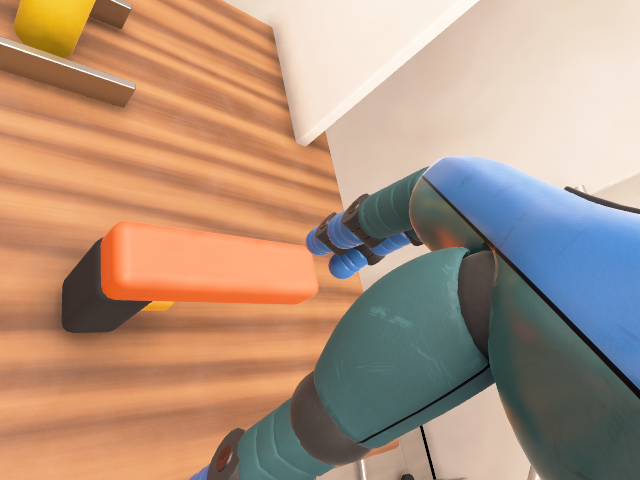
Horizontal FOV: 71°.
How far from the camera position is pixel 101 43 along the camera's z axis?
51.8cm

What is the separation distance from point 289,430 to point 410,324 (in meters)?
0.043

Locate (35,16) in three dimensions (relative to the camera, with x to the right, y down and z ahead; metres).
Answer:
(-0.273, -0.214, 0.427)

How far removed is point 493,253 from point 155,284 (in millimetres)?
262

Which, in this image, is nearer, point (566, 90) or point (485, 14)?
point (566, 90)

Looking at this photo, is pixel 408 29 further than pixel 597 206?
Yes

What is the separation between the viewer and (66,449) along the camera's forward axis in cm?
34.0

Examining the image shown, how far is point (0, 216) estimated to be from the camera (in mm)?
375

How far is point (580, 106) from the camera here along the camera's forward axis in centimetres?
118.0

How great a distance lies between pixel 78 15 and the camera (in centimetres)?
43.3

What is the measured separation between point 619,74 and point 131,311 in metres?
1.281

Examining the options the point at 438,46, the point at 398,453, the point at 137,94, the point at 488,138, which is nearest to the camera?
the point at 137,94

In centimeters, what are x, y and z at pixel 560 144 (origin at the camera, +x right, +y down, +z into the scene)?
(65.2, -25.9, 120.6)

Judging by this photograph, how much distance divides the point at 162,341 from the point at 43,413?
0.360 ft

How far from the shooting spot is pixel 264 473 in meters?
0.108

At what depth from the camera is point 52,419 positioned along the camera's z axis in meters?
0.342

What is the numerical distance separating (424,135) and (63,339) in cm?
137.9

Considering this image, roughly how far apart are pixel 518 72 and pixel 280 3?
859mm

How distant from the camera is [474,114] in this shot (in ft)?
4.621

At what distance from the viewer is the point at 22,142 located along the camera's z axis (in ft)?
1.351

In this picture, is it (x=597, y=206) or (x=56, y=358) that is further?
(x=56, y=358)

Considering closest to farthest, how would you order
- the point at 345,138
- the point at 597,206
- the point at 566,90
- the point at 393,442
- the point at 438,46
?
the point at 597,206 → the point at 393,442 → the point at 566,90 → the point at 438,46 → the point at 345,138

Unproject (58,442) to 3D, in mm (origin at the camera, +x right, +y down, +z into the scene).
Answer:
(-199, 154, 339)
